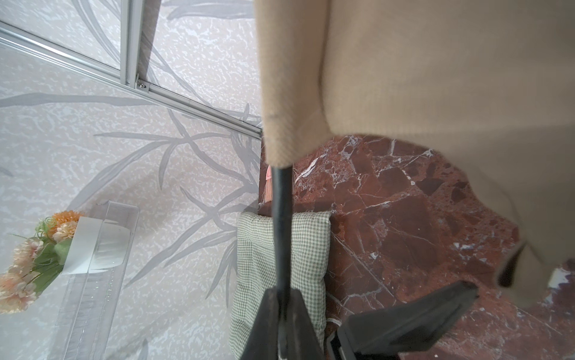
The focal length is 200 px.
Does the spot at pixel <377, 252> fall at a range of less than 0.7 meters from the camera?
yes
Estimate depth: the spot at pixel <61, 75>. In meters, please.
0.468 meters
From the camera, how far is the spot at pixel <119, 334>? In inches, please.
17.9 inches
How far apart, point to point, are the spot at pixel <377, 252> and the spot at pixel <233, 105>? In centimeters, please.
54.3 centimeters
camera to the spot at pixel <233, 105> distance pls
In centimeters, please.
63.3 centimeters
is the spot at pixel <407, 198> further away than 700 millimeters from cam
no
